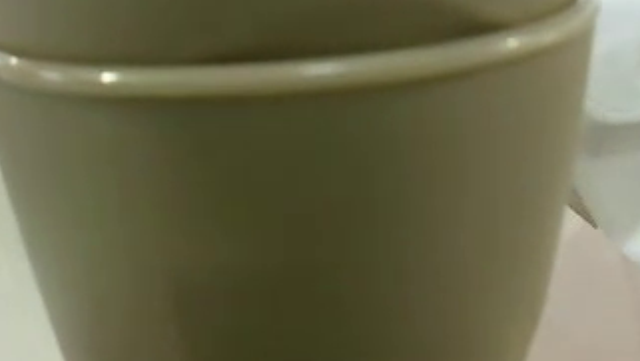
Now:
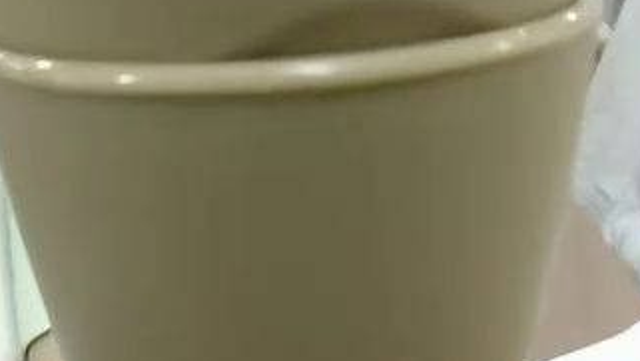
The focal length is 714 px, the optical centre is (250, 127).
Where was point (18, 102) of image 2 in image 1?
on the gripper
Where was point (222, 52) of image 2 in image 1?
moved
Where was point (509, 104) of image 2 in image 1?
on the gripper
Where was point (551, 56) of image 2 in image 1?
on the gripper
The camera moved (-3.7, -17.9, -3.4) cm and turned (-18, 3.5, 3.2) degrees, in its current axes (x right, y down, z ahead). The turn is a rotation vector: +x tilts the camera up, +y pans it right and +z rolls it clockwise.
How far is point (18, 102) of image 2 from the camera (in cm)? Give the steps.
In image 1: it moves with the camera, so can't triangulate
Depth ~ 6.4 cm
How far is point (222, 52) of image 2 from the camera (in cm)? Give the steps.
In image 1: it moved, so can't triangulate
Depth ~ 5.8 cm
